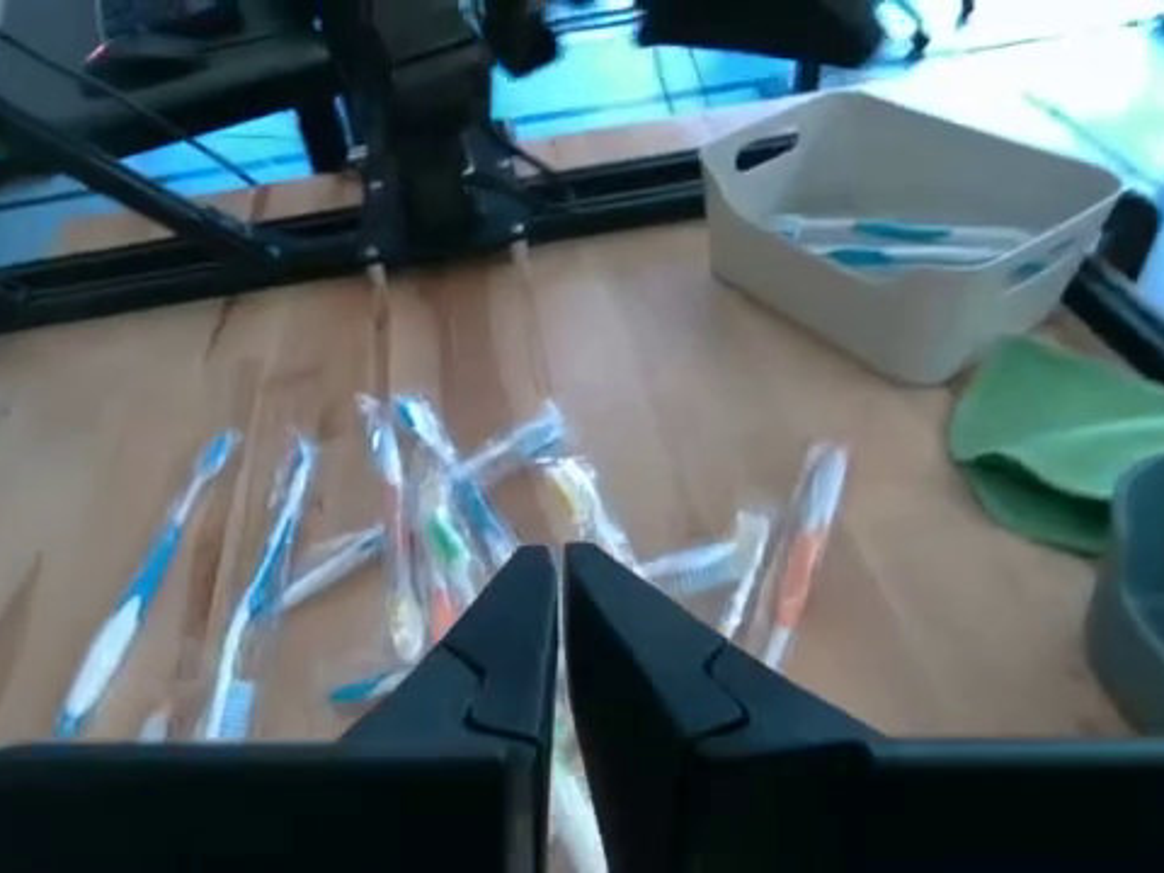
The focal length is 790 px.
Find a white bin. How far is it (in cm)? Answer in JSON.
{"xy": [883, 161], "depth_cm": 51.9}
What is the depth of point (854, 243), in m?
0.488
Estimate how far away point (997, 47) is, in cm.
277.3
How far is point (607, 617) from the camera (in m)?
0.080
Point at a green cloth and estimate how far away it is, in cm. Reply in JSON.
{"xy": [1063, 420], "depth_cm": 37.7}
